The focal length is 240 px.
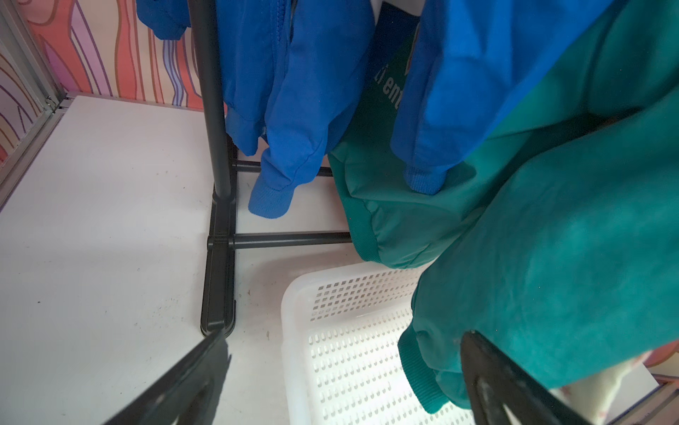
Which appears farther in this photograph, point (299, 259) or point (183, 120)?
point (183, 120)

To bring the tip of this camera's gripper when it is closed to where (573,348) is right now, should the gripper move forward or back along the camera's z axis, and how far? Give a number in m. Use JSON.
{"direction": "forward", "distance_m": 0.031}

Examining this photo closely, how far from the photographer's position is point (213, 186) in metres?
0.43

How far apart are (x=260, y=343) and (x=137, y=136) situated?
0.42m

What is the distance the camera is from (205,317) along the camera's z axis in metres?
0.29

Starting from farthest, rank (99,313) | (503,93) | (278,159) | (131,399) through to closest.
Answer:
(99,313) > (131,399) > (278,159) > (503,93)

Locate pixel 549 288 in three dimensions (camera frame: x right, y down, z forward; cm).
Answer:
(11.2, 4.0, 12.7)

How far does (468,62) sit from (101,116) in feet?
2.01

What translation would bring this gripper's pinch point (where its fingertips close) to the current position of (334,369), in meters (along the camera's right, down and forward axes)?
(-0.009, 0.153, 0.228)

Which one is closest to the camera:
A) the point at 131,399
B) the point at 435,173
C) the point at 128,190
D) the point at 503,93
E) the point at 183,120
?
the point at 503,93

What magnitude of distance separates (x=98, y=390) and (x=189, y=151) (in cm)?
35.6

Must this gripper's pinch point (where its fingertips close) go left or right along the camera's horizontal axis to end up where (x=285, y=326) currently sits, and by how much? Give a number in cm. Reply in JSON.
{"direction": "left", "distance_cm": 5.7}

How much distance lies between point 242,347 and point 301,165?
9.52 inches

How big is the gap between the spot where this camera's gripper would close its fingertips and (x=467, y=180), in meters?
0.13

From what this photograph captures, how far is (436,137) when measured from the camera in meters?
0.14

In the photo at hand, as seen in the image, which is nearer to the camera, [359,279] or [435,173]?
[435,173]

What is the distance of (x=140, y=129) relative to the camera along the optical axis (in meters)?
0.45

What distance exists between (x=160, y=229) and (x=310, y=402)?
312 millimetres

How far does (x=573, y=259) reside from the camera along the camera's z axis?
122mm

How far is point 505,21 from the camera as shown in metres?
0.10

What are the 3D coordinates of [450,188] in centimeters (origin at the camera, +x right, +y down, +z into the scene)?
(8.1, -1.4, 17.7)

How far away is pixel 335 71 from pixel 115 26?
52.1cm

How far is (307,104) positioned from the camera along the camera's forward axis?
18.7 centimetres

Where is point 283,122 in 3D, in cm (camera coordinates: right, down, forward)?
(-4.9, -6.9, 20.1)

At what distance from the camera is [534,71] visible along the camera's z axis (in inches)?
4.16

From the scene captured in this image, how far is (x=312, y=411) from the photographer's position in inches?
11.43

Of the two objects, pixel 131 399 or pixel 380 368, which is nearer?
pixel 131 399
